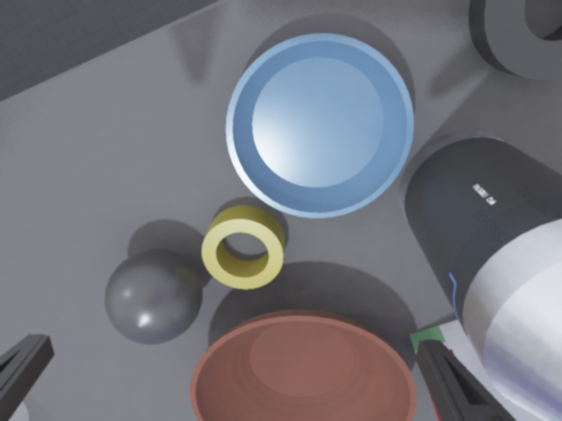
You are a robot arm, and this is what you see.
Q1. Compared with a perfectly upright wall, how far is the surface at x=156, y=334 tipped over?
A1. 67 deg.

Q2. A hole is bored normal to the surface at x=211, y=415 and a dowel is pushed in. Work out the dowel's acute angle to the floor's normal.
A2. 64 deg.

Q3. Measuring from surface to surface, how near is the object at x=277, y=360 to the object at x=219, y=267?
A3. 0.7 inches.

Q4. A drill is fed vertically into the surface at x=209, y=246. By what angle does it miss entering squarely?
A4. 0 deg.

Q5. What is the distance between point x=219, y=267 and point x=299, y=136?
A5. 3.6 inches.

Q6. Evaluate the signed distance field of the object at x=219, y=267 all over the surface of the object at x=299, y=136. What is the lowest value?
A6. 0.5 inches.

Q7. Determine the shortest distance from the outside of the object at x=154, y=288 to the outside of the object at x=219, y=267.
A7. 0.3 inches.

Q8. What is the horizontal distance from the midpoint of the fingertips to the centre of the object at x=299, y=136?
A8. 1.6 inches.

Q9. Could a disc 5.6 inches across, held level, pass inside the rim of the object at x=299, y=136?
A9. No.

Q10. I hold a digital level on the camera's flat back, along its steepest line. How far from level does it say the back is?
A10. 26 deg.

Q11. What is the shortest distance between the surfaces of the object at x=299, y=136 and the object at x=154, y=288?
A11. 2.4 inches.

